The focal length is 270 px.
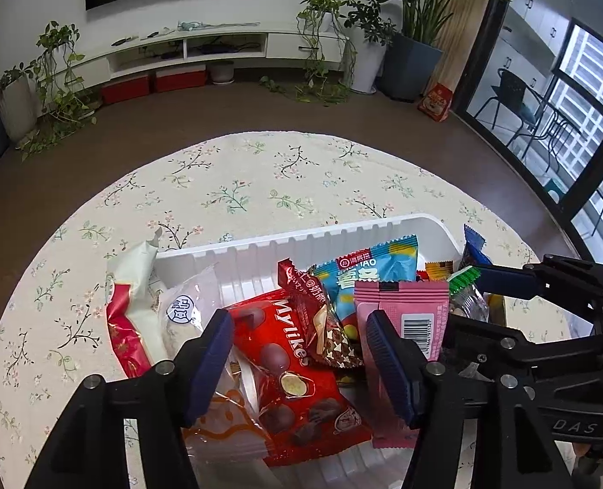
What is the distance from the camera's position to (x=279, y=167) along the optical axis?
11.07 inches

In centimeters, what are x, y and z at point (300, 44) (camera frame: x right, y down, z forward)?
(-0.4, -120.3, 127.3)

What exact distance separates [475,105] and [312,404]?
275.4cm

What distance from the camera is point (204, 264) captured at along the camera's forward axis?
0.177 m

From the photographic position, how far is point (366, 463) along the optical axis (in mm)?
127

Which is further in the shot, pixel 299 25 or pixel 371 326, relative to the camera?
pixel 299 25

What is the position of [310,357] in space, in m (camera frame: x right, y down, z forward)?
(0.005, 0.056, 0.124)

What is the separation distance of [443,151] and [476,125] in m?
0.957

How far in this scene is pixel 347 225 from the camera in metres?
0.208

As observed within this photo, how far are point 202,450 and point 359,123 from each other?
1542mm

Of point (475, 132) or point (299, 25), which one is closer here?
point (299, 25)

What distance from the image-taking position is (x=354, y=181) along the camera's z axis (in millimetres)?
287

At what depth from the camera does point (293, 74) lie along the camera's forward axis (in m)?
1.605

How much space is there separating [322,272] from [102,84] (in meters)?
1.837

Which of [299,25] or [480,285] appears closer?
[480,285]

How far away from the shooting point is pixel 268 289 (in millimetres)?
194

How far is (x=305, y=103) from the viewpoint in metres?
1.405

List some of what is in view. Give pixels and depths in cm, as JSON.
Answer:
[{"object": "pink packet", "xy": [411, 312], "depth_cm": 10.9}, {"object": "dark red starred packet", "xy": [321, 312], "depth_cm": 12.7}, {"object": "floral tablecloth", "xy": [243, 178], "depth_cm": 26.3}, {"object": "red-and-white bag", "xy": [131, 308], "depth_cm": 11.6}, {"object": "white tray", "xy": [351, 234], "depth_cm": 21.0}]
